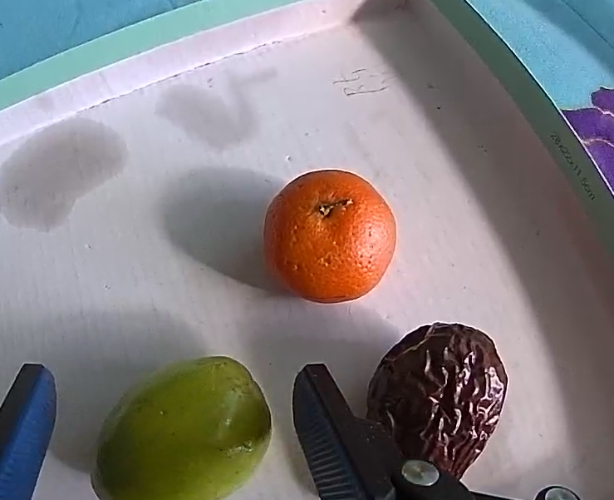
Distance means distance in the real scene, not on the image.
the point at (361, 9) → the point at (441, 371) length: 16.4 centimetres
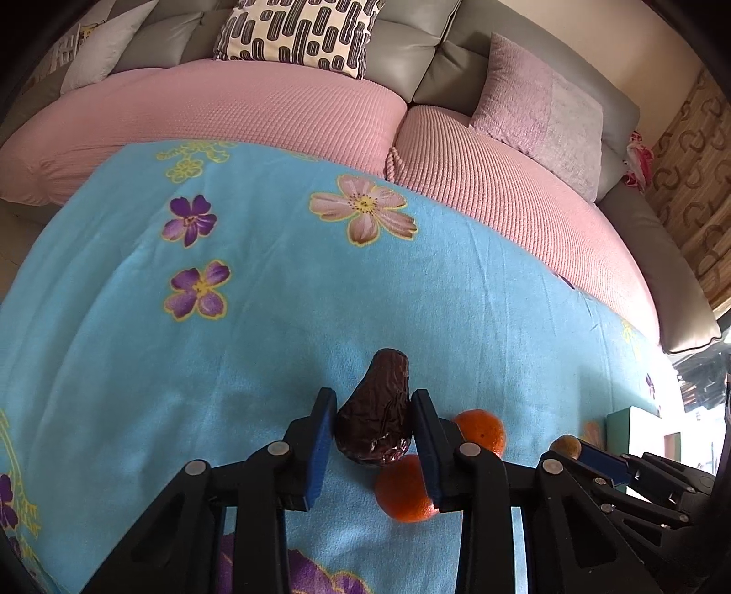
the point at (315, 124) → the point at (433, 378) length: 34.0 centimetres
